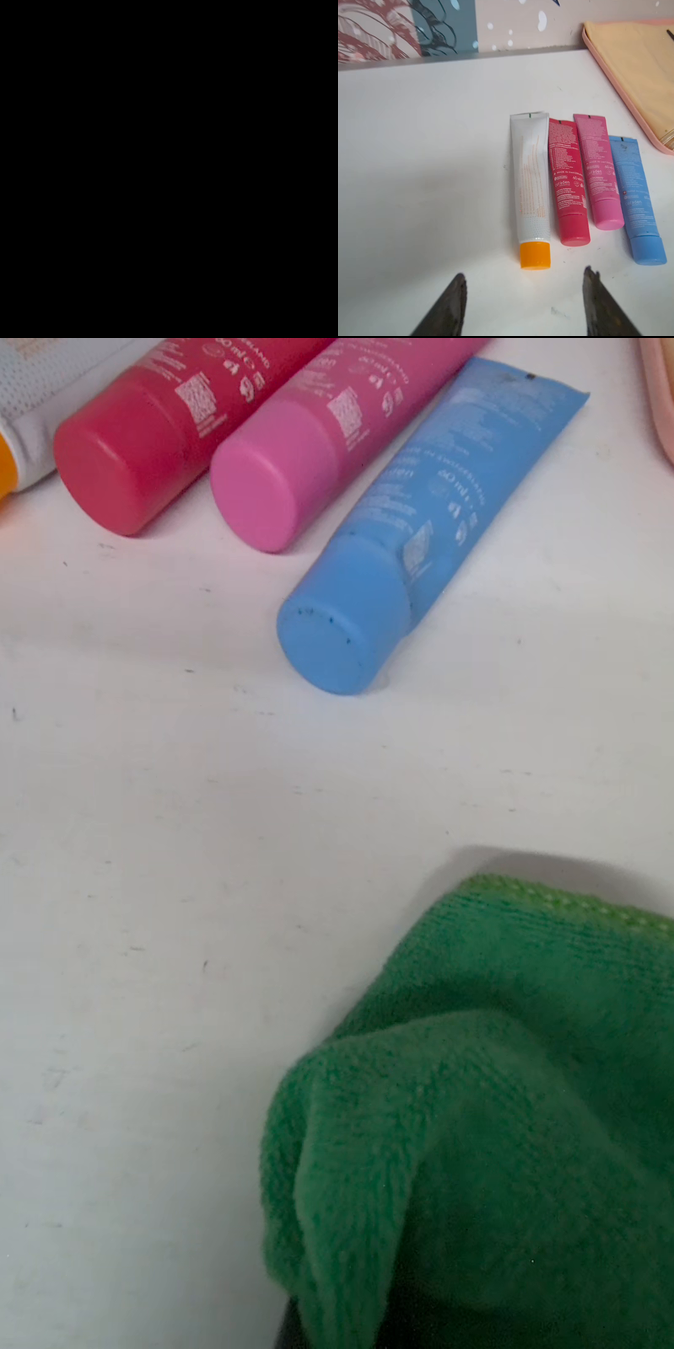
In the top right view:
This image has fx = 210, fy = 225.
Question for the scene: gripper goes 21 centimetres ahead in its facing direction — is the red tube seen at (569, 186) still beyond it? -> No.
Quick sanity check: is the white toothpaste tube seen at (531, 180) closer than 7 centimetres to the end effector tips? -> No.
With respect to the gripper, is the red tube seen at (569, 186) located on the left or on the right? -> right
